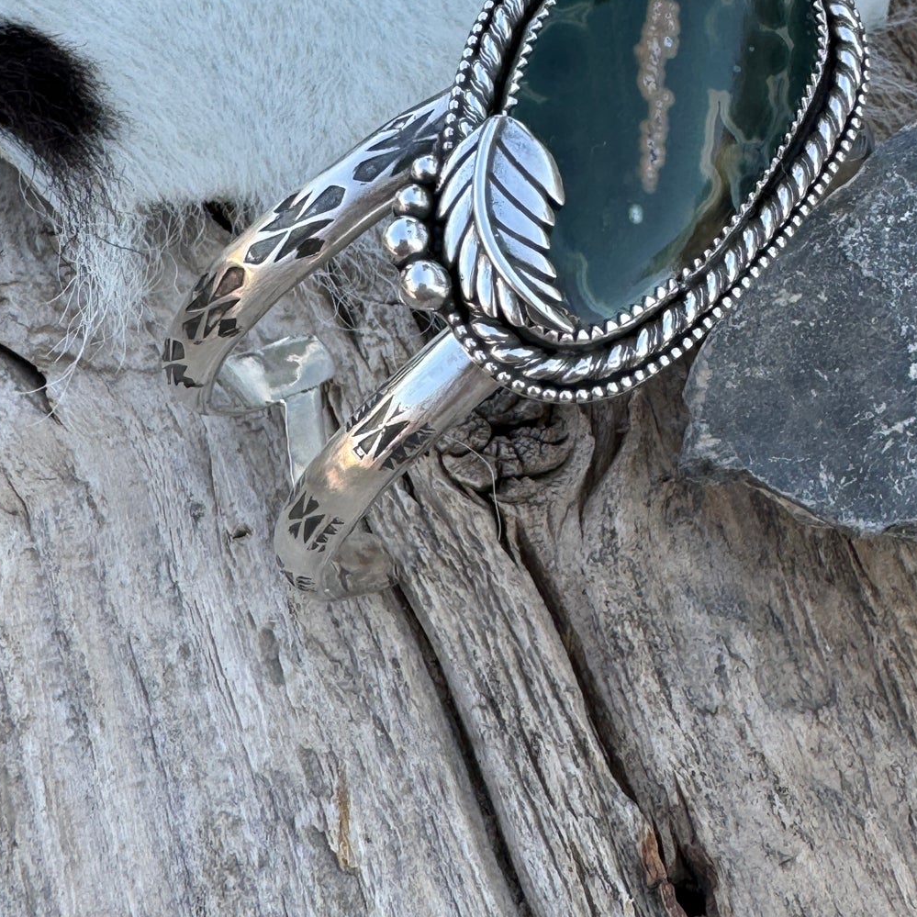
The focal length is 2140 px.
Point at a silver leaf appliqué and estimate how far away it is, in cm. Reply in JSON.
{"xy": [504, 224], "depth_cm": 18.5}
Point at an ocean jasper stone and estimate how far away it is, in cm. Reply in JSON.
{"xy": [661, 106], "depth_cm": 18.9}
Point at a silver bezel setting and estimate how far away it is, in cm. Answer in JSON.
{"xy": [748, 224], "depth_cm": 19.2}
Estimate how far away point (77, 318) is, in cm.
21.6
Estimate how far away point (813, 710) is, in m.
0.198
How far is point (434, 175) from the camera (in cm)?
18.7
